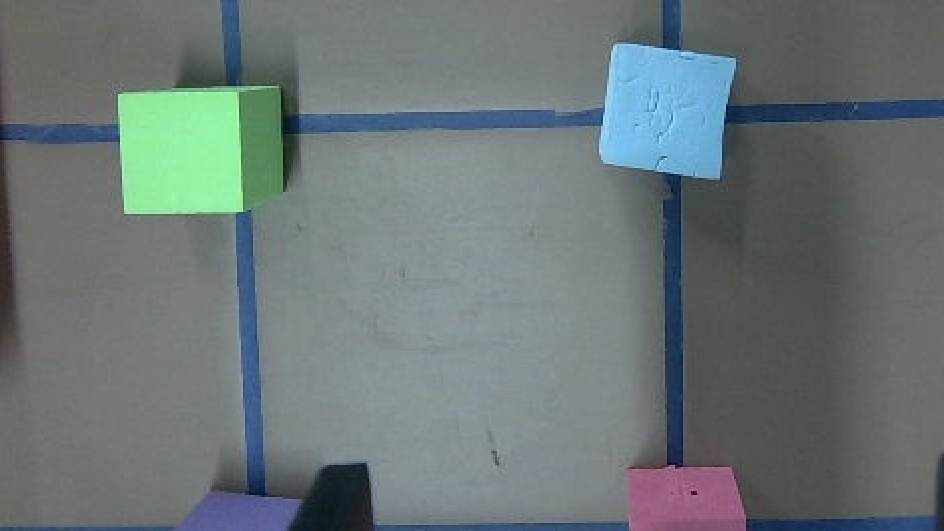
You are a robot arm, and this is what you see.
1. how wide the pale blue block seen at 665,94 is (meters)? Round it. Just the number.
0.06
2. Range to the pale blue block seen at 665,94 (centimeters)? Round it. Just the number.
45
